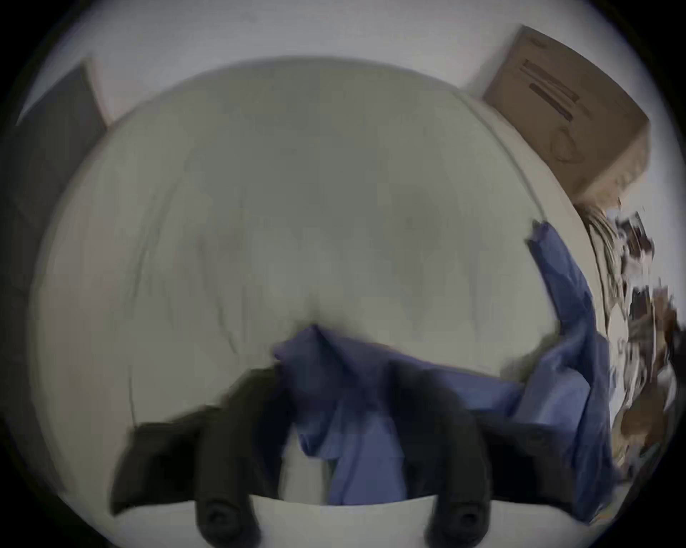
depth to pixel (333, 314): 13 centimetres
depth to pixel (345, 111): 22 centimetres
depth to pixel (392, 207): 17 centimetres
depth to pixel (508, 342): 14 centimetres
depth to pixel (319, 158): 18 centimetres
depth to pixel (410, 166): 19 centimetres
